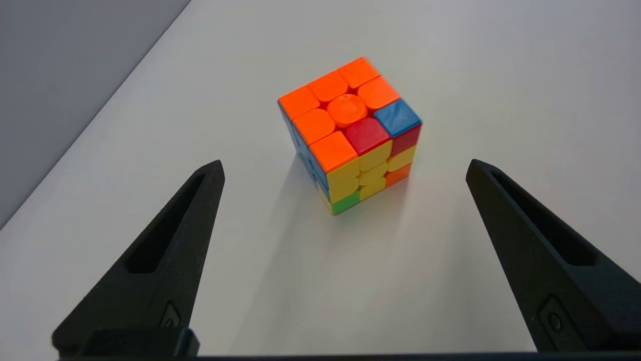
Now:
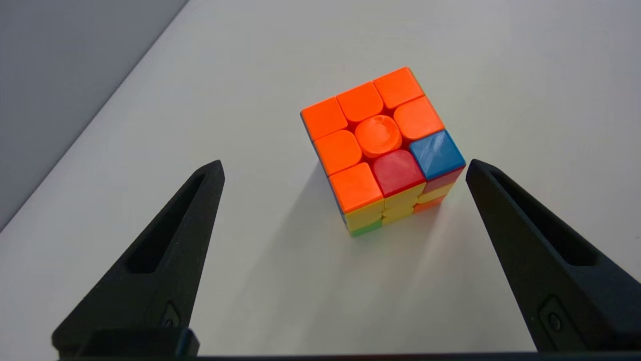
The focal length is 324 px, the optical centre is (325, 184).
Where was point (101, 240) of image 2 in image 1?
[84, 259]
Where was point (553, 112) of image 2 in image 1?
[487, 95]
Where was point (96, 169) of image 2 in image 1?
[75, 193]
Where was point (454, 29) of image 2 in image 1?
[398, 40]
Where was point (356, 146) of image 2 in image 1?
[330, 119]
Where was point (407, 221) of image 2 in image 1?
[381, 197]
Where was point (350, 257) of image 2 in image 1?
[335, 236]
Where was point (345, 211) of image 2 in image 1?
[327, 171]
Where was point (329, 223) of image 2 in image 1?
[311, 209]
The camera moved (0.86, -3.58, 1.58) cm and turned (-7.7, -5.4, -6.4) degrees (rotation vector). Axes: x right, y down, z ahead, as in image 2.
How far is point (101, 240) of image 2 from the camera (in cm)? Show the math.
In image 1: (84, 259)
Lens distortion: small
Without the rotation = (84, 259) rotated by (7.7, 5.4, 6.4) degrees = (128, 188)
Parallax in y = 188 - 240 = -52 px
Pixels from centre = 188 - 184 = 4 px
Depth = (focal length * move down - pixels from centre * move ahead) / parallax = (324 * (-3.58) - 4 * 1.58) / (-52) = (-1159.92 - 6.32) / (-52) = -1166.24 / (-52) = 22.4 cm
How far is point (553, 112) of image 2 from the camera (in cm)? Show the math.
In image 1: (487, 95)
Lens distortion: small
Without the rotation = (487, 95) rotated by (7.7, 5.4, 6.4) degrees = (548, 62)
Parallax in y = 62 - 112 = -50 px
Pixels from centre = 62 - 184 = -122 px
Depth = (focal length * move down - pixels from centre * move ahead) / parallax = (324 * (-3.58) - (-122) * 1.58) / (-50) = (-1159.92 - (-192.76)) / (-50) = -967.16 / (-50) = 19.3 cm
